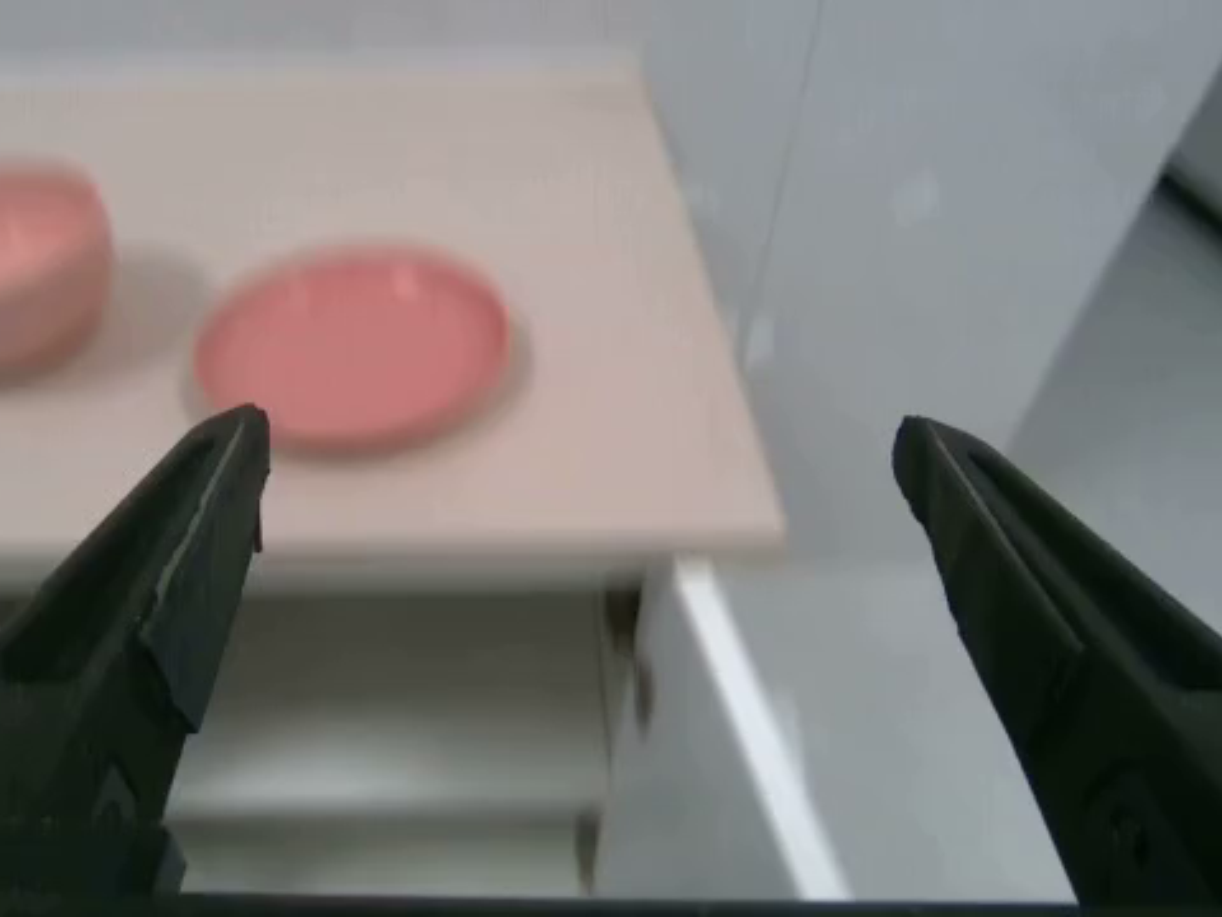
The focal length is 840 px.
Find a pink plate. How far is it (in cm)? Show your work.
Location: (357, 340)
Endpoints: (197, 348), (507, 348)
Apparent size = 507 − 197 = 310 px
Physical size ≈ 17.6 cm
Depth = focal length × physical size ÷ apparent size = 840 × 17.6 ÷ 310 = 47.7 cm
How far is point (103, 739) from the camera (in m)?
0.077
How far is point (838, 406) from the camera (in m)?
1.165
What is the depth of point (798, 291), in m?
1.014
